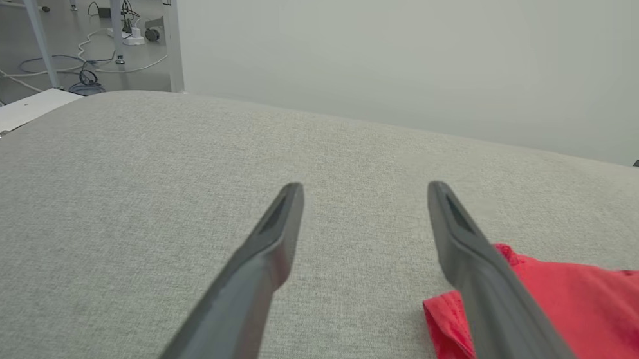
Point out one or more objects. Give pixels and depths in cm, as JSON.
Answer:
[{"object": "garment", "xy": [583, 316], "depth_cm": 19.1}]

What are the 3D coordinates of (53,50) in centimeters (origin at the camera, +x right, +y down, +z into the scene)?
(-125.5, -61.0, 153.8)

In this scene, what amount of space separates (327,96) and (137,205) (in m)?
0.514

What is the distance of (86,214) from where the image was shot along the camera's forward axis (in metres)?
0.259

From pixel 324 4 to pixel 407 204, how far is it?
47.4 cm

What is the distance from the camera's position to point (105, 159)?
317 millimetres

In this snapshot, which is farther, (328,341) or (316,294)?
(316,294)

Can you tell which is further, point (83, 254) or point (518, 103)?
point (518, 103)

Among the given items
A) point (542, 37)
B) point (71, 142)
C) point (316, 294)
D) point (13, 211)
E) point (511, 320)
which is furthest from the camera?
point (542, 37)

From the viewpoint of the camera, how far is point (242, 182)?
306mm

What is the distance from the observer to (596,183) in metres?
0.409

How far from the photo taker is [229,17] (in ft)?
2.082

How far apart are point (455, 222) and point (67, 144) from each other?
391mm

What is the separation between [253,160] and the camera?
336mm

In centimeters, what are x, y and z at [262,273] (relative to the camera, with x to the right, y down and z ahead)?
(-1.3, 2.2, 7.6)

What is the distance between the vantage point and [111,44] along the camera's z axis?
172.4cm

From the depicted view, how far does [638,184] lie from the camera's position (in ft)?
1.431

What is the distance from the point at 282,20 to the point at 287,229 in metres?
0.633
